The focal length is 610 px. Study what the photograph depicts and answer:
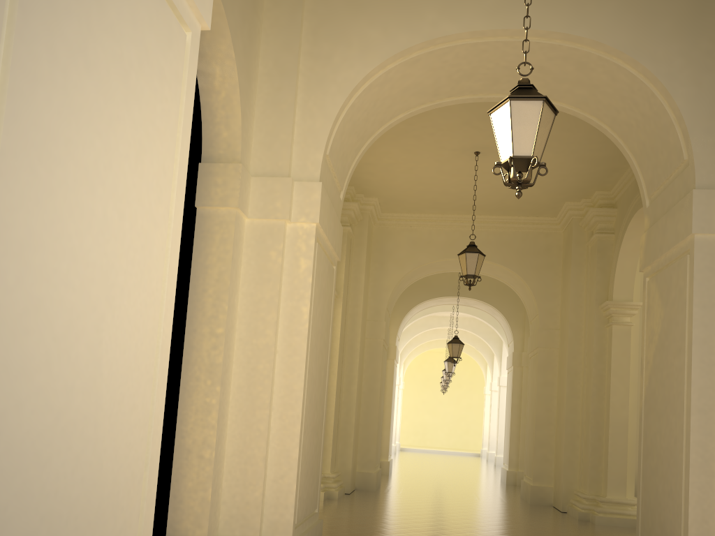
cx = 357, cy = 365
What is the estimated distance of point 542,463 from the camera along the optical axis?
13.9 meters

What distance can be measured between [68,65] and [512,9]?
5446mm

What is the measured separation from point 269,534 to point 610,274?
9.24m

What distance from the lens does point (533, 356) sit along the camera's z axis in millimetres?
15017

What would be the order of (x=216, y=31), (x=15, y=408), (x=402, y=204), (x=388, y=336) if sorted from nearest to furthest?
1. (x=15, y=408)
2. (x=216, y=31)
3. (x=402, y=204)
4. (x=388, y=336)

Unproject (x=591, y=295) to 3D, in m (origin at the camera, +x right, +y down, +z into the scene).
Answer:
(4.85, -1.45, 12.71)

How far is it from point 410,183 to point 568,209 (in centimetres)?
352

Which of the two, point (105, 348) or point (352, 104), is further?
point (352, 104)

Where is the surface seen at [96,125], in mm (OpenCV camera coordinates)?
(-954, -874, 2230)

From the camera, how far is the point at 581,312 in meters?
13.1

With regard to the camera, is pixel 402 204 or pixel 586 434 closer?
pixel 586 434

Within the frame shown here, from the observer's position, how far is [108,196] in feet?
7.68

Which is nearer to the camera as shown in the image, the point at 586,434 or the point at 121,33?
the point at 121,33

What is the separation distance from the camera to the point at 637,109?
6472 mm

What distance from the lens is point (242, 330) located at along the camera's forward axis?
6048 millimetres

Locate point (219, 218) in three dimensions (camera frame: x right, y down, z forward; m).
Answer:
(-1.32, -1.41, 5.87)

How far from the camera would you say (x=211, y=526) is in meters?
5.68

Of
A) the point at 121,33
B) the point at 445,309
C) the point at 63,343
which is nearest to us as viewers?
the point at 63,343

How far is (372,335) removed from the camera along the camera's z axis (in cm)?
1457

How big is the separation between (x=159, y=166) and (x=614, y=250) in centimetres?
1142

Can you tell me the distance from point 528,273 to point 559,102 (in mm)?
7262

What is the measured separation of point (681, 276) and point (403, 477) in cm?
1309

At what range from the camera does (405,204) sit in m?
13.9
